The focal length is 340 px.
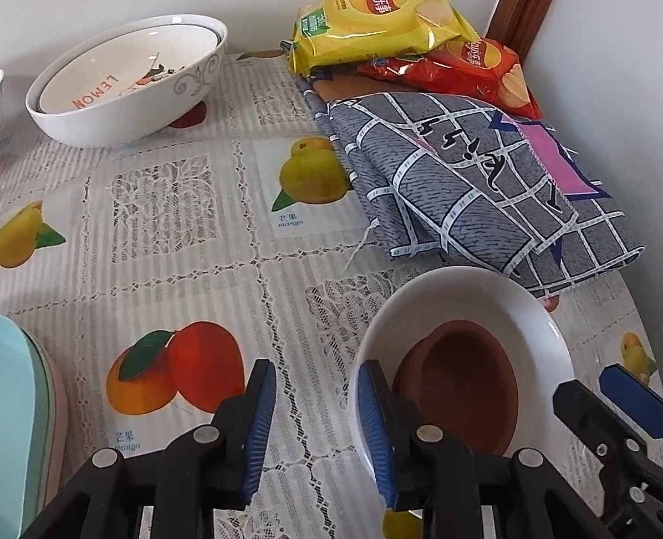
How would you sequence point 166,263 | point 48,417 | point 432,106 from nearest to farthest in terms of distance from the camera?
point 48,417 < point 166,263 < point 432,106

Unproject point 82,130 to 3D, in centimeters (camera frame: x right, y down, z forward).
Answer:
(-18.2, -10.7, 18.8)

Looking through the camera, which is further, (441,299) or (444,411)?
(441,299)

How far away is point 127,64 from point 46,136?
117mm

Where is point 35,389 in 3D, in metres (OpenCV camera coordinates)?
(-0.135, 0.053, 0.104)

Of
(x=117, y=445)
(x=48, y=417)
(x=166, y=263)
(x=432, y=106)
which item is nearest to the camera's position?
(x=48, y=417)

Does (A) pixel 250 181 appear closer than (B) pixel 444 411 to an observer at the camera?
No

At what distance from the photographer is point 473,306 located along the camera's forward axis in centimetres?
16.5

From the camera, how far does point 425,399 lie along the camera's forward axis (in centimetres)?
13.9

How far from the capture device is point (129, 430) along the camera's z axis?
0.15m

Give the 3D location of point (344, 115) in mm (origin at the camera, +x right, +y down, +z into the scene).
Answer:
(10, -111, 227)

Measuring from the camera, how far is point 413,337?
157 mm

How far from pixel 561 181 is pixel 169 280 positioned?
13.04 inches

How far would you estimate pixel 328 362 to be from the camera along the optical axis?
0.18 metres

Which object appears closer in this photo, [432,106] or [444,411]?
[444,411]

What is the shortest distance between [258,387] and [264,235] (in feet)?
0.44

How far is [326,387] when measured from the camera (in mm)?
178

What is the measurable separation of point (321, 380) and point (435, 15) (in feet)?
1.06

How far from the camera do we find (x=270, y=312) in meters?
0.19

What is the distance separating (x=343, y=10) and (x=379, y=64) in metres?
0.07

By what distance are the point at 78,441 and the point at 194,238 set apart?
0.15m

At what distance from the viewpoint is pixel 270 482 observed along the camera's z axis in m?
0.15

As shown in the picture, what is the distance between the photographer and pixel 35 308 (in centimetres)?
16.6
